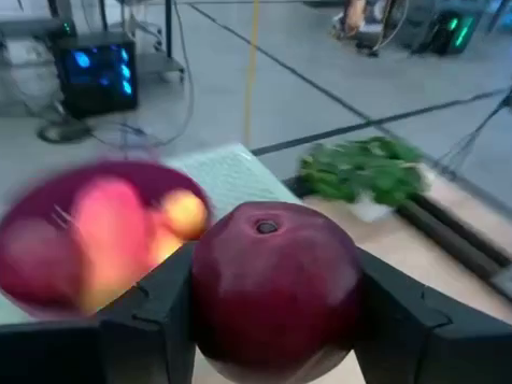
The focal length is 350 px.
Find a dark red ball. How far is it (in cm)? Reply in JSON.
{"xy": [275, 287], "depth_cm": 7.3}
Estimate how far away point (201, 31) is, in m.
3.910
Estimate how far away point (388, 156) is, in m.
0.553
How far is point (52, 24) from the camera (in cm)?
214.5
